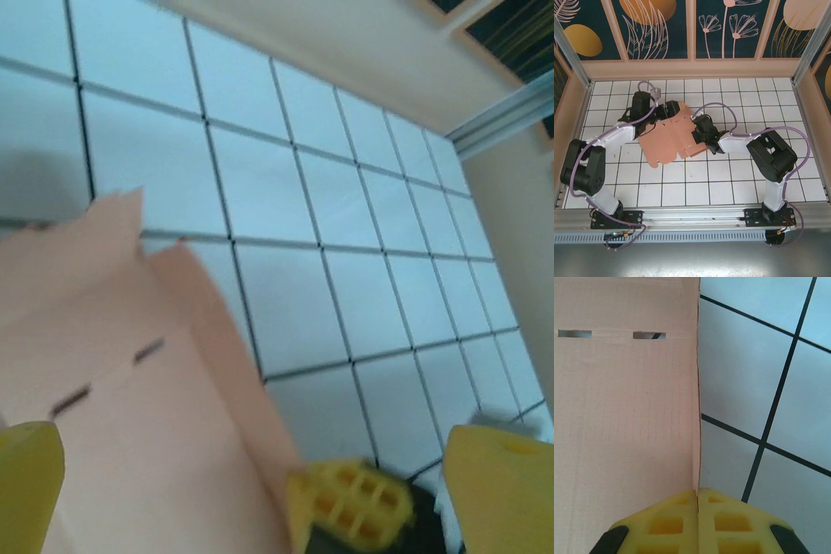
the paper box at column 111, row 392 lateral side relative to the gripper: Left
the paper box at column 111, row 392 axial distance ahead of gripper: 11cm
